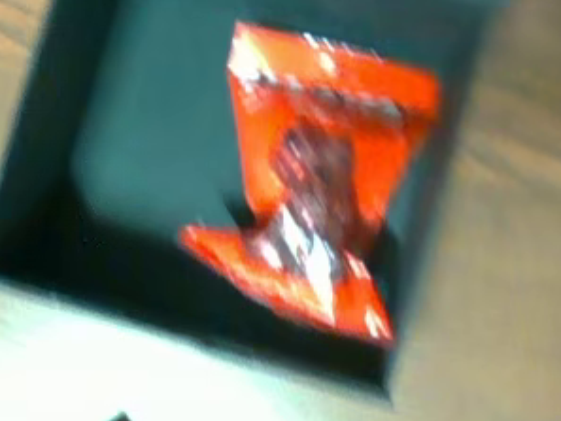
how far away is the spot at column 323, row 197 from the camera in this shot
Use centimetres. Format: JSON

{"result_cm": 29.0}

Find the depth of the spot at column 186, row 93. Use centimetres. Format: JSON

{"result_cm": 34.9}

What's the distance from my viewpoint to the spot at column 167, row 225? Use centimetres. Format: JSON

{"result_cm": 34.4}

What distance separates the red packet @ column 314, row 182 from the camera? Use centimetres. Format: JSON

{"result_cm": 29.3}

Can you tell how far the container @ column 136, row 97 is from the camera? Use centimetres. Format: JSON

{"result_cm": 35.0}

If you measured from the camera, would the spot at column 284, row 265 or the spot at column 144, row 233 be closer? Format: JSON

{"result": "spot at column 284, row 265"}

